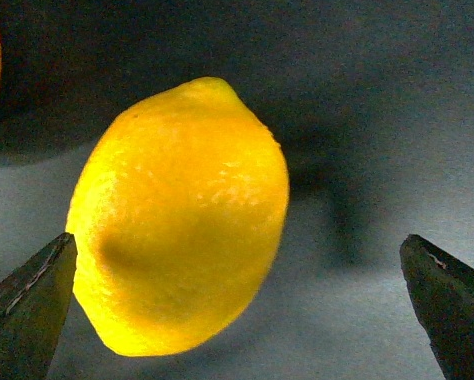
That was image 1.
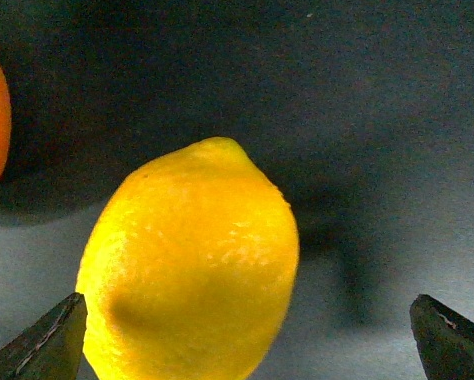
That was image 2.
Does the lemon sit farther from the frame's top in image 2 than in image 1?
yes
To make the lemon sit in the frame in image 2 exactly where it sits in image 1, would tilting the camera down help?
yes
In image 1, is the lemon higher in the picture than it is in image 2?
yes
